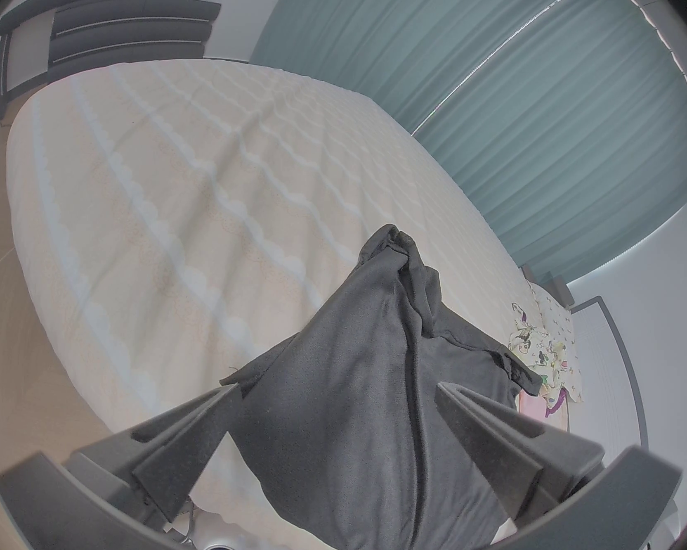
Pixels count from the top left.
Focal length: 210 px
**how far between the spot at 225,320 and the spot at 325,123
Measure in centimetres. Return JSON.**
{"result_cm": 47.4}

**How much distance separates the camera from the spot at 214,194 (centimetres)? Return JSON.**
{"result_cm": 18.3}

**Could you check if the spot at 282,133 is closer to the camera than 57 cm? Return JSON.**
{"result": true}

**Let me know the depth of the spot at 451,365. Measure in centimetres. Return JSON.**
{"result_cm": 26.2}

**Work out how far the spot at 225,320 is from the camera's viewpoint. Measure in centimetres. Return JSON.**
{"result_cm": 14.1}

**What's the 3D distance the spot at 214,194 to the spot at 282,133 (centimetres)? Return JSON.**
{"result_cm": 19.3}

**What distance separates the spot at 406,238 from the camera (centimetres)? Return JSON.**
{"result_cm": 30.0}

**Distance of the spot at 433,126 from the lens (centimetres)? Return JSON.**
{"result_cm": 122.6}

